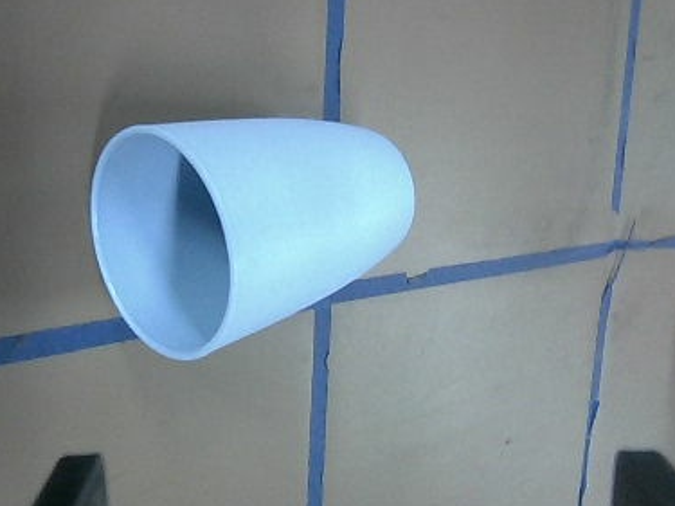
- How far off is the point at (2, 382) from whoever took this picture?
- Looking through the camera, the point at (2, 382) is about 29.0 cm away.
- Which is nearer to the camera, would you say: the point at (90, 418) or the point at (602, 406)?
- Checking the point at (90, 418) against the point at (602, 406), the one with less depth is the point at (90, 418).
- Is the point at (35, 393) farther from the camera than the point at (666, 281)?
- No.
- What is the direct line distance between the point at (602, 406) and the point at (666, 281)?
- A straight line from the point at (602, 406) to the point at (666, 281) would be 10.3 cm long.
